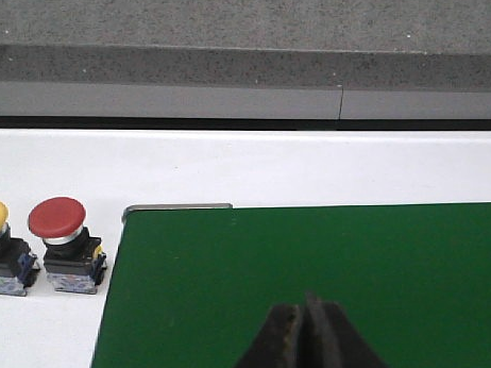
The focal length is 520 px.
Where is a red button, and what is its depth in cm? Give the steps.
Location: (57, 217)
Endpoints: (29, 217), (84, 217)
Size in the image = 84 − 29 = 55 px
Actual size ≈ 3.7 cm
Distance from the camera = focal length × actual size ÷ size in the image = 520 × 3.7 ÷ 55 = 35.0 cm
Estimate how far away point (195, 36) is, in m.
0.512
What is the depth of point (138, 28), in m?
0.520
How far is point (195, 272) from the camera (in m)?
0.348
